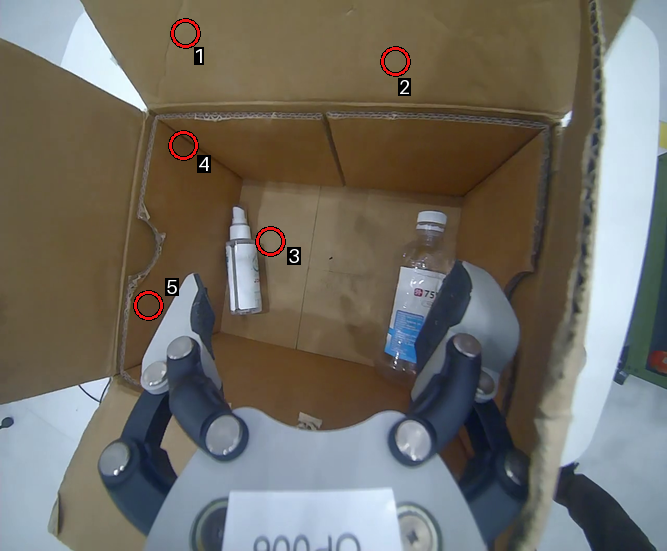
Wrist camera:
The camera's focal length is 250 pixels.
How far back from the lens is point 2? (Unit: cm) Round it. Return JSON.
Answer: {"result_cm": 13}
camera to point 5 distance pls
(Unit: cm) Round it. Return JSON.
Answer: {"result_cm": 23}
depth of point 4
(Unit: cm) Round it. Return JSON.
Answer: {"result_cm": 24}
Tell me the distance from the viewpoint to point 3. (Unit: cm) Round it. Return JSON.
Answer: {"result_cm": 34}
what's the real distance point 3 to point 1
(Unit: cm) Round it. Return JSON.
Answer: {"result_cm": 23}
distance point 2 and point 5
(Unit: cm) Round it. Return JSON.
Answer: {"result_cm": 27}
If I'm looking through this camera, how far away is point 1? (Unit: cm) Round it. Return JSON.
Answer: {"result_cm": 14}
